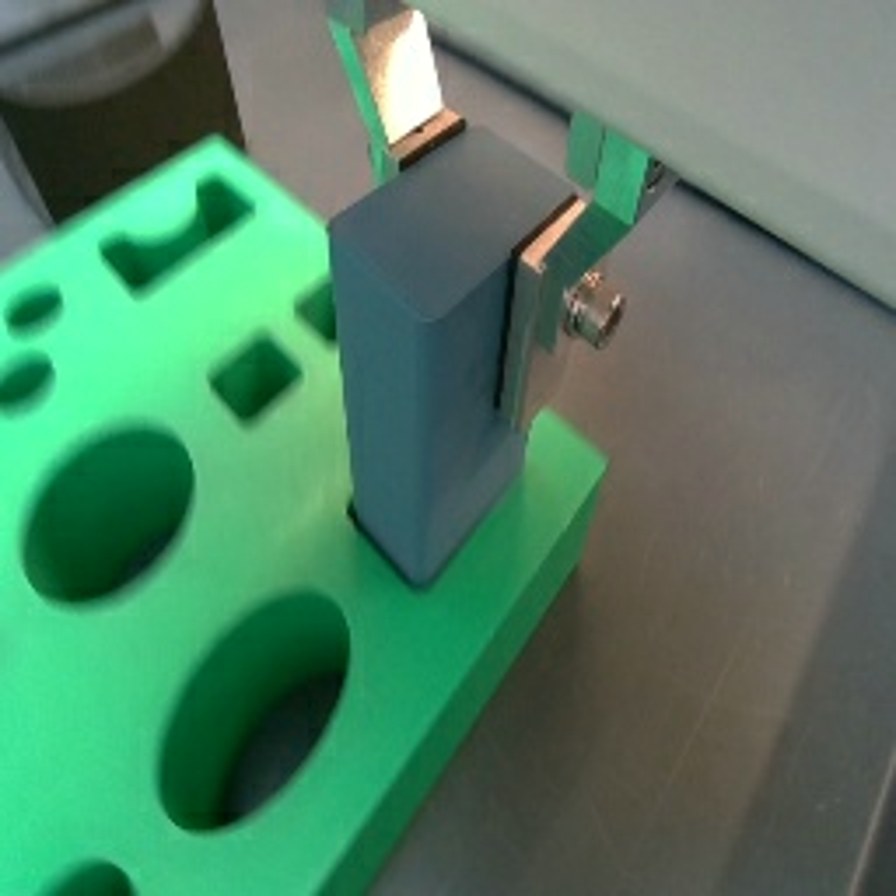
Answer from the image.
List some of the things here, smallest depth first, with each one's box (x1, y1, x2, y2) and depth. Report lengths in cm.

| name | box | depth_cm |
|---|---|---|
| green board with holes | [0, 140, 602, 896] | 15.8 |
| black container | [0, 0, 245, 220] | 28.5 |

